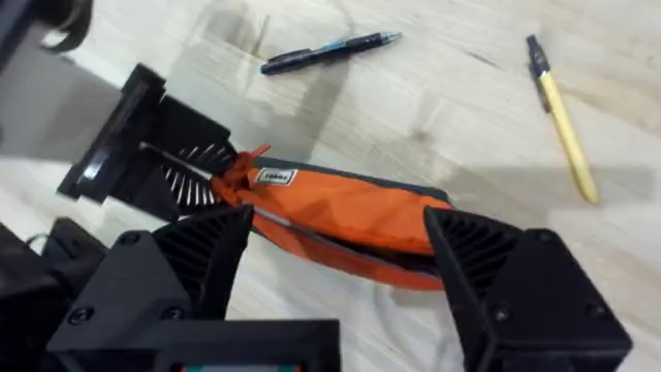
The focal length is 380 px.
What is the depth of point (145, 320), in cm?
11.1
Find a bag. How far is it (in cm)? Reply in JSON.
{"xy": [351, 211], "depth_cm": 29.0}
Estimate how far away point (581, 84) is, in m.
0.315
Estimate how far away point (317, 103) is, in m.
0.385
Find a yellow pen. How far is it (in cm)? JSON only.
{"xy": [563, 119], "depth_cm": 31.2}
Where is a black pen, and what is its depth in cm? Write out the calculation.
Pixel: (325, 52)
Edges: (260, 69), (401, 34)
Size in the image = sqrt((401 - 260)**2 + (69 - 34)**2) = 145 px
Actual size ~ 14.4 cm
Depth = focal length * actual size / size in the image = 380 * 14.4 / 145 = 37.7 cm
